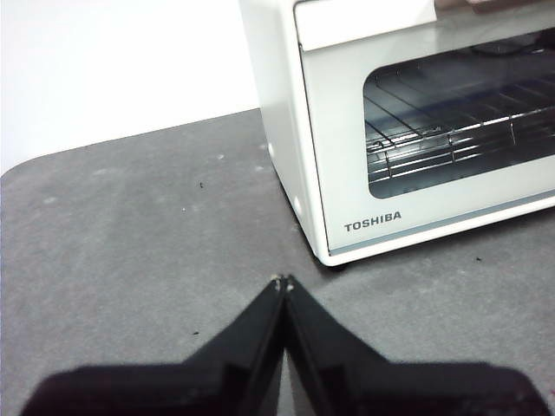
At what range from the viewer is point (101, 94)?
0.648 meters

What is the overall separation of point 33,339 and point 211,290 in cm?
13.8

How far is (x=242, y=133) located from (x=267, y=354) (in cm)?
53.9

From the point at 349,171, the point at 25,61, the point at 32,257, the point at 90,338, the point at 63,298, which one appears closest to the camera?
the point at 349,171

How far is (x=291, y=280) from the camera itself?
0.410 ft

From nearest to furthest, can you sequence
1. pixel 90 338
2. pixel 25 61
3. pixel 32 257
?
pixel 90 338, pixel 32 257, pixel 25 61

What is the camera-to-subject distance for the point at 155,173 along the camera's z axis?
530mm

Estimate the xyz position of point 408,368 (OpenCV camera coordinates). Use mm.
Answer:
(17, 23, 56)

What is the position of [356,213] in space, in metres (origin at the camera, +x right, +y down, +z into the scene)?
(0.048, 0.003, 0.260)

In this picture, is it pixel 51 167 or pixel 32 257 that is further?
pixel 51 167

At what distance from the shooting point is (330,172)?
0.239m

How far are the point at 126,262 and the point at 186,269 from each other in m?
0.066

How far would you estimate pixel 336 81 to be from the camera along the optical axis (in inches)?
8.30

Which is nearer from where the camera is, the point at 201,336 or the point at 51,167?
the point at 201,336

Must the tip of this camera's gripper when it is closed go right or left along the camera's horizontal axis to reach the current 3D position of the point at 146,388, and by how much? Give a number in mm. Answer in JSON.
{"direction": "left", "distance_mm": 19}

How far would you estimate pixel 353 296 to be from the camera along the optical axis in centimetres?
28.2

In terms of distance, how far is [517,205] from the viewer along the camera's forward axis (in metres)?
0.285

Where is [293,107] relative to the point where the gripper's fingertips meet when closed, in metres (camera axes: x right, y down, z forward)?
(0.004, -0.087, 0.100)

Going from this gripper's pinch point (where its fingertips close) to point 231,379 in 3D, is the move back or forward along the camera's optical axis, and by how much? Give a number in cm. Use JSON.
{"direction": "back", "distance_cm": 6.5}

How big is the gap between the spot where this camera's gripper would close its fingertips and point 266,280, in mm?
192

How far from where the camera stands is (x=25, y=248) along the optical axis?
0.420 m

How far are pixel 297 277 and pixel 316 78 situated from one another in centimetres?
16.0

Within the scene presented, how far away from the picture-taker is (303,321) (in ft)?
0.314

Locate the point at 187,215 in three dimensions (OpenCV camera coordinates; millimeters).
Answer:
(-103, 7, 421)

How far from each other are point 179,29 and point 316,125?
49.9cm

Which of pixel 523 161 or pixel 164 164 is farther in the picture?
pixel 164 164

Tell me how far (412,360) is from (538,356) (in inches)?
2.70
